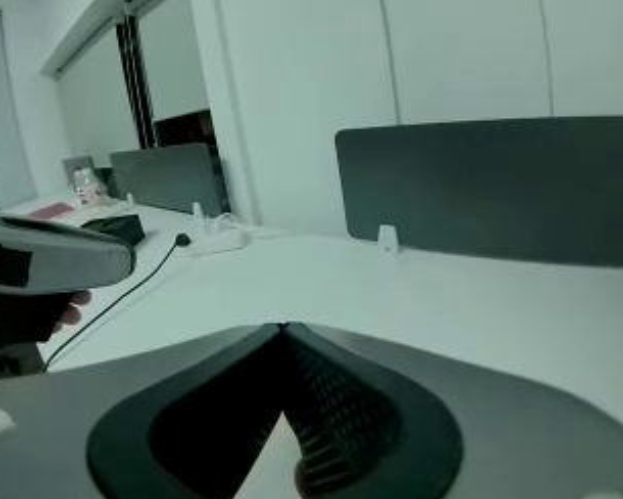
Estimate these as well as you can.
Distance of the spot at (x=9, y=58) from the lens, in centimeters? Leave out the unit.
141.9
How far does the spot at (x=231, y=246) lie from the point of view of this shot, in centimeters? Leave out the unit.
74.6
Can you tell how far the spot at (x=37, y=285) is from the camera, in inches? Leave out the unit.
5.2
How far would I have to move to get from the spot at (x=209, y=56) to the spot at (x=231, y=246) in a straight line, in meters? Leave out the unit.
0.553
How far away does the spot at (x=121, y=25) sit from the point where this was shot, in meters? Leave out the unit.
1.123
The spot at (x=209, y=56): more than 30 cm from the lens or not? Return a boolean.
true
